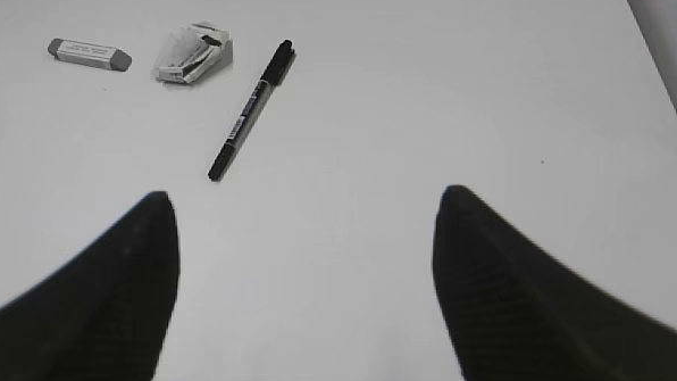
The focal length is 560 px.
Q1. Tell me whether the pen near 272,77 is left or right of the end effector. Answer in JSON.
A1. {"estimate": "left"}

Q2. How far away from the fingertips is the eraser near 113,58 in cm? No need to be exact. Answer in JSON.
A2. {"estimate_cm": 37}

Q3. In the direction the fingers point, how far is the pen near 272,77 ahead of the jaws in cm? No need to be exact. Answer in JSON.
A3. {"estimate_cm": 31}

